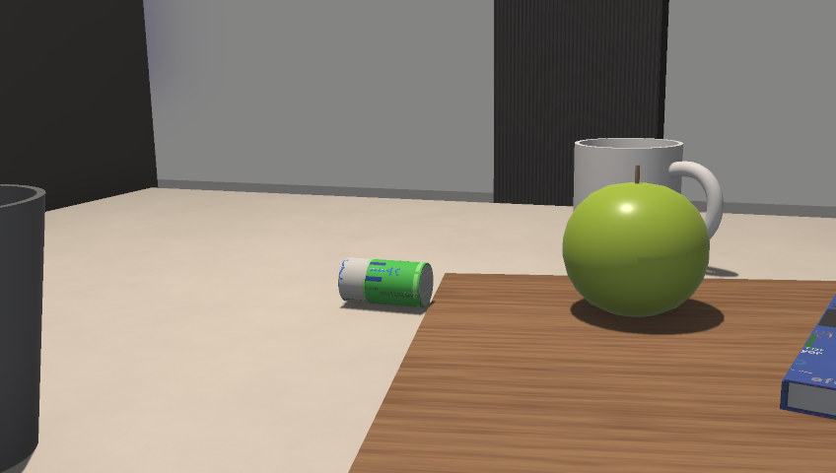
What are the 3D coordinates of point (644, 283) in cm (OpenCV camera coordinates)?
(11.5, 2.4, 43.8)

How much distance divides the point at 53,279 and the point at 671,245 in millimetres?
402

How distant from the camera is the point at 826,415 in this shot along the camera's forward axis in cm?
33.8

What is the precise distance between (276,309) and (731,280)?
0.284 m

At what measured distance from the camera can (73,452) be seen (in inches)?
12.68

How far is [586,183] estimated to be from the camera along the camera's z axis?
0.579m

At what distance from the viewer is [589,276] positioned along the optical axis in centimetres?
45.2

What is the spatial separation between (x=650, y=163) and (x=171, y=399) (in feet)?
1.113

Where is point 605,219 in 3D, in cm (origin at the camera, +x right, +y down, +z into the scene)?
(9.7, -0.9, 44.5)

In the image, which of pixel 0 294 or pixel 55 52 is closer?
pixel 0 294

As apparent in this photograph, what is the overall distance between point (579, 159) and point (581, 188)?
20mm

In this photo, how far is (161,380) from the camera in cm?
39.3

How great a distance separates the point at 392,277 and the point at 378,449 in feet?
0.590

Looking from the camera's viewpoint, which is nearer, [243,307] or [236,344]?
[236,344]

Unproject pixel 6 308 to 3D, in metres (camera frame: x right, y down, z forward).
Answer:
(-0.141, 0.025, 0.295)

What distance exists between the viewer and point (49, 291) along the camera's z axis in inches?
21.69

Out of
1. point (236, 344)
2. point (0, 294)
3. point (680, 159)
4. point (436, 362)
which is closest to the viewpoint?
point (0, 294)

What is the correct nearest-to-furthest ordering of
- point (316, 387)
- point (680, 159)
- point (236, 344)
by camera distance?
point (316, 387) → point (236, 344) → point (680, 159)

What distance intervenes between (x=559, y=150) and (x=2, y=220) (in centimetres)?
169.3

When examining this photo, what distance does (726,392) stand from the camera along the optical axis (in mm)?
365

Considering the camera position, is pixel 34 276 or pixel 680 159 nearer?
pixel 34 276

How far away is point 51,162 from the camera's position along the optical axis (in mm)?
850

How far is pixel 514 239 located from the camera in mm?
679
